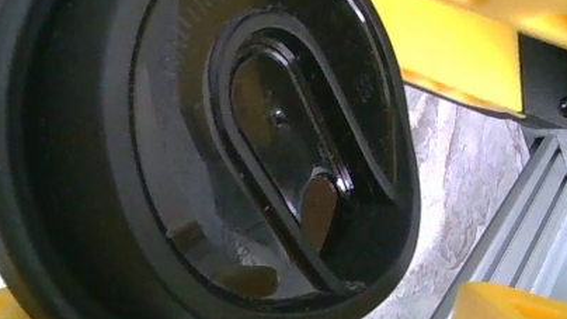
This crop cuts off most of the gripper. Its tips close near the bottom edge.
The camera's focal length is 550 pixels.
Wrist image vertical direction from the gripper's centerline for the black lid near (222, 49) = up
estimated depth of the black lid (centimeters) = 9.1
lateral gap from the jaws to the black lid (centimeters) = 0.6 left
